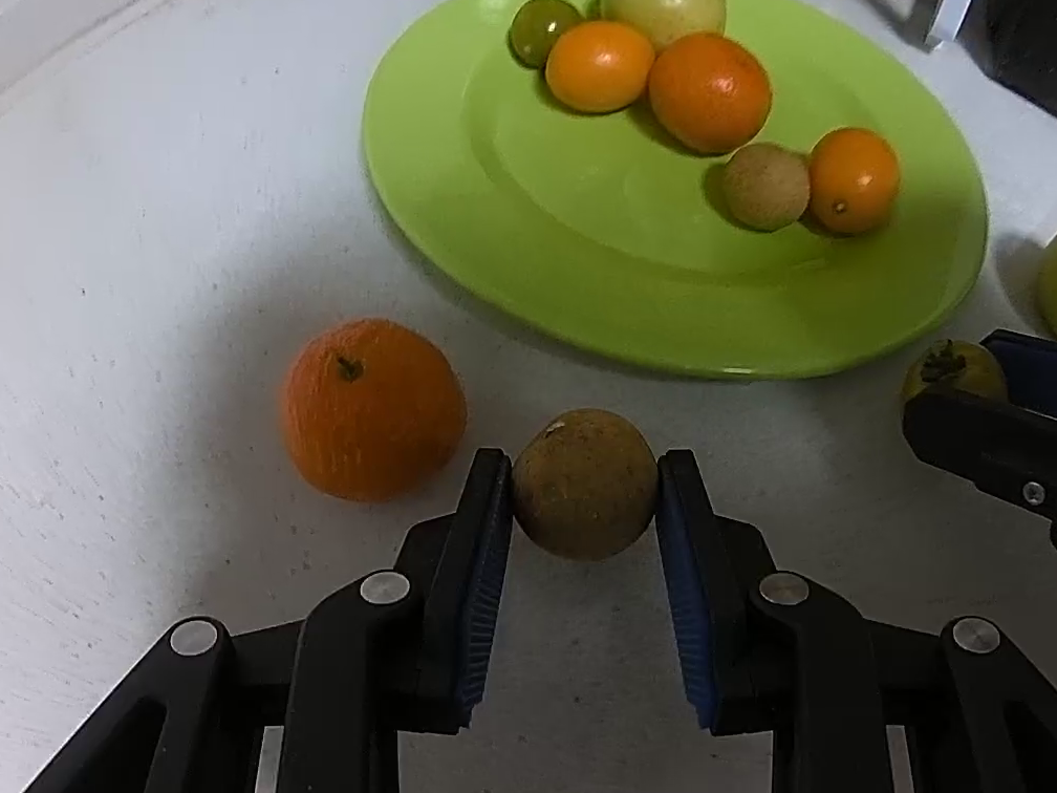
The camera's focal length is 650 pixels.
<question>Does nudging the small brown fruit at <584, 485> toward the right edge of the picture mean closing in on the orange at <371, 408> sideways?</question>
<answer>no</answer>
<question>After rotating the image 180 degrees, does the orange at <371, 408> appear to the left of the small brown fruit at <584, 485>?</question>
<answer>no</answer>
